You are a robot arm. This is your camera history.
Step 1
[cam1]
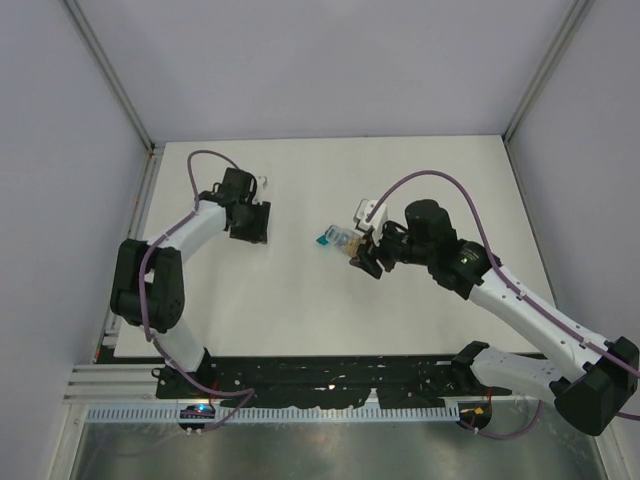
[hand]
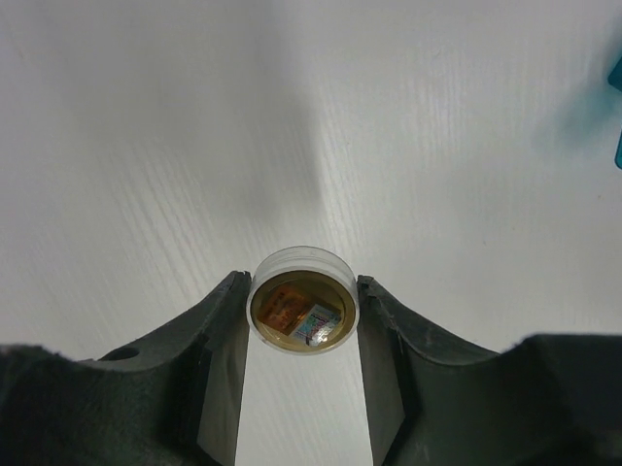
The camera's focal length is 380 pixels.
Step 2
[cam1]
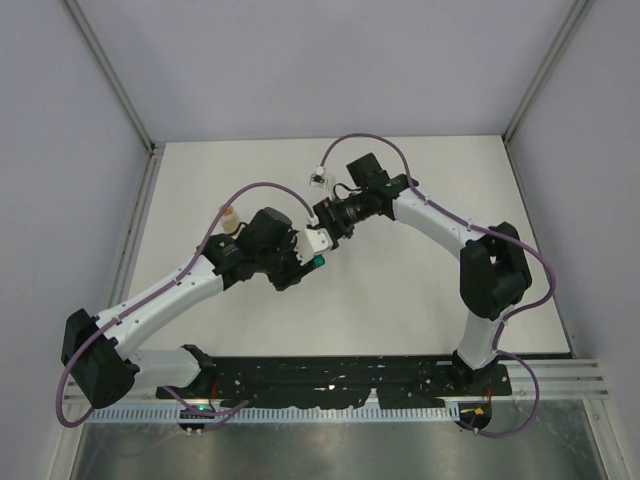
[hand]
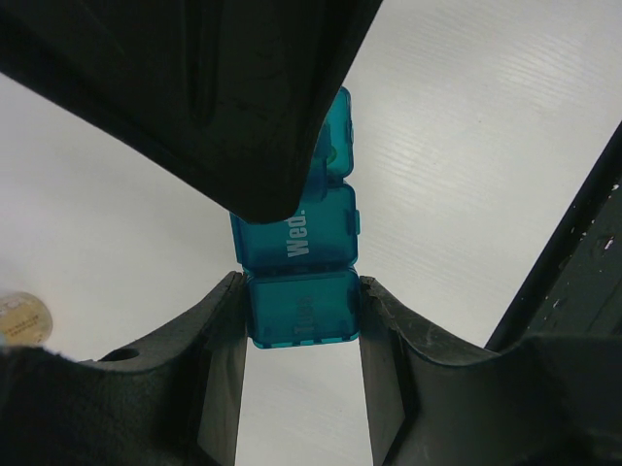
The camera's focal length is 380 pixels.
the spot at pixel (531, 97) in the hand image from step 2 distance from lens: 0.252m
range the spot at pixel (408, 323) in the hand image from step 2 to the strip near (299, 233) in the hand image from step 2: 0.045m
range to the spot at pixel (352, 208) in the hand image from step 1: 0.202m
